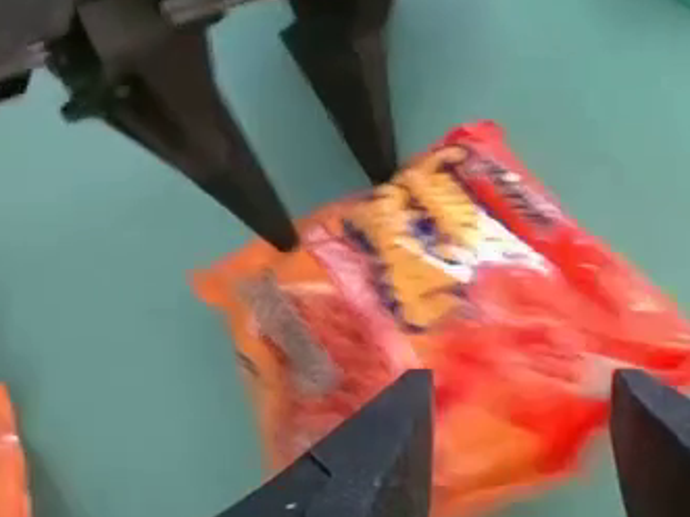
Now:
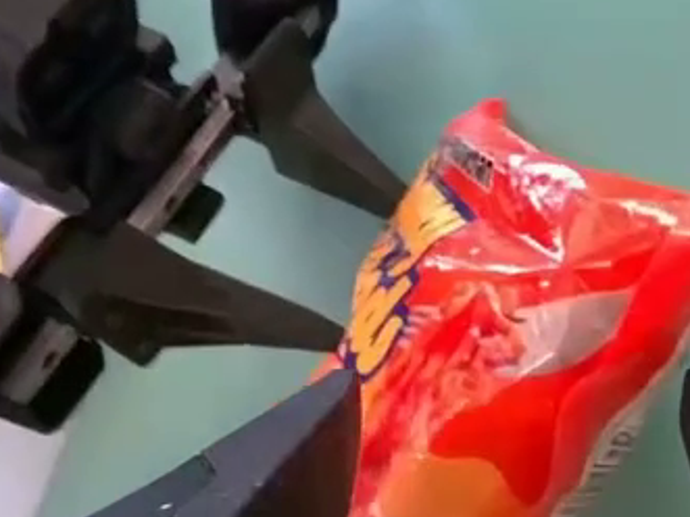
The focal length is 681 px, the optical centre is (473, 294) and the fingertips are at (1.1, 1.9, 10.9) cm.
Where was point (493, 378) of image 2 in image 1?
[554, 385]
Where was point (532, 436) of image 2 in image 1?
[574, 433]
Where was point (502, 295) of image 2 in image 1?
[569, 333]
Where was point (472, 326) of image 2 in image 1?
[540, 343]
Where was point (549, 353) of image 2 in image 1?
[602, 388]
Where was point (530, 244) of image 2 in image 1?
[592, 307]
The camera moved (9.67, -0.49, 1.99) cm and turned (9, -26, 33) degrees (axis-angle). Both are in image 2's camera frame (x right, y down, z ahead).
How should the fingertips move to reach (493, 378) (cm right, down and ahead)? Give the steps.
Match in image 1: (554, 385)
Lens distortion: small
With the camera's turn undone = (554, 385) rotated by (-9, 26, -33) degrees = (985, 347)
Shift in x = 985 - 493 = 492 px
Pixels from centre = 985 - 473 = 512 px
Depth = (focal length * move right - pixels from centre * move ahead) / shift = (681 * 9.67 - 512 * 1.99) / 492 = (6585.27 - 1018.88) / 492 = 5566.39 / 492 = 11.3 cm
Right of the camera = (x - centre x) * depth / focal length = (493 - 473) * 11.3 / 681 = 0.3 cm
Down from the camera = (y - centre y) * depth / focal length = (378 - 294) * 11.3 / 681 = 1.4 cm
From the fingertips = (right, down, depth) - fingertips = (0.3, 1.4, 11.3) - (1.1, 1.9, 10.9) = (-0.8, -0.5, 0.4) cm
Between the fingers? maybe
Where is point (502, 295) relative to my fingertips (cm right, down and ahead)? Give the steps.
Match in image 1: (569, 333)
Lens distortion: small
With the camera's turn undone = (569, 333) rotated by (-9, 26, -33) degrees = (960, 283)
Shift in x = 960 - 502 = 458 px
Pixels from centre = 960 - 473 = 487 px
Depth = (focal length * move right - pixels from centre * move ahead) / shift = (681 * 9.67 - 487 * 1.99) / 458 = (6585.27 - 969.13) / 458 = 5616.14 / 458 = 12.3 cm
Right of the camera = (x - centre x) * depth / focal length = (502 - 473) * 12.3 / 681 = 0.5 cm
Down from the camera = (y - centre y) * depth / focal length = (295 - 294) * 12.3 / 681 = 0.0 cm
From the fingertips = (right, down, depth) - fingertips = (0.5, 0.0, 12.3) - (1.1, 1.9, 10.9) = (-0.6, -1.9, 1.4) cm
Between the fingers? no
